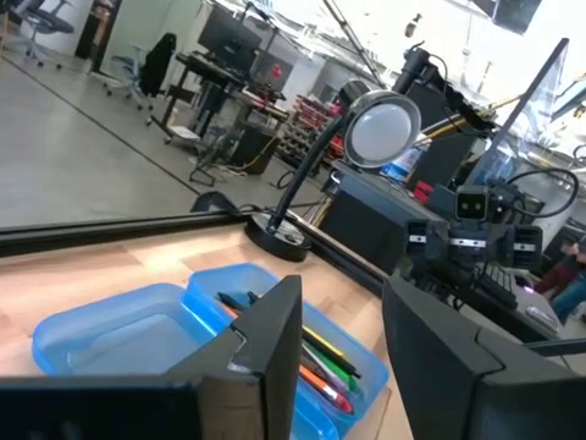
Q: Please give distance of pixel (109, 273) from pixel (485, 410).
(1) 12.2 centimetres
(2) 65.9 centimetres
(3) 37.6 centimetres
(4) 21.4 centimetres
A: (3) 37.6 centimetres
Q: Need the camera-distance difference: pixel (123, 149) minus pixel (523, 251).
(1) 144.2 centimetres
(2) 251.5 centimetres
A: (2) 251.5 centimetres
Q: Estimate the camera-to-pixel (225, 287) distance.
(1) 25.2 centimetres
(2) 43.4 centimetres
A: (2) 43.4 centimetres
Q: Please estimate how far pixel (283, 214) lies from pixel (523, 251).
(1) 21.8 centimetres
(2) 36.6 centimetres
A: (2) 36.6 centimetres
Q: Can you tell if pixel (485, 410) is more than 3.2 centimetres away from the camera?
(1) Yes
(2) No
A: (1) Yes
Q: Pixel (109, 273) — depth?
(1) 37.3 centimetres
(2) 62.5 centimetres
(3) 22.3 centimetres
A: (1) 37.3 centimetres
